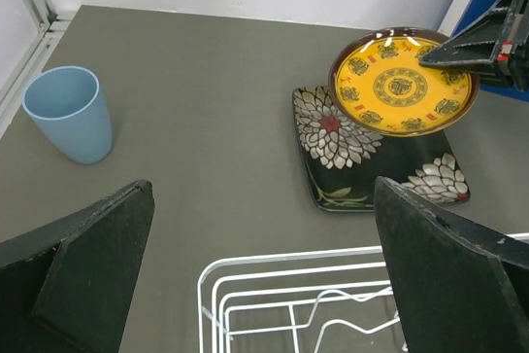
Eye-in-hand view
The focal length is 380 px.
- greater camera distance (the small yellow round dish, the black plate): The black plate.
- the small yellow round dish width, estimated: 15.0 cm.
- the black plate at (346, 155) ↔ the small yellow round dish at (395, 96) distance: 11.2 cm.
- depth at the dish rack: 38.2 cm.
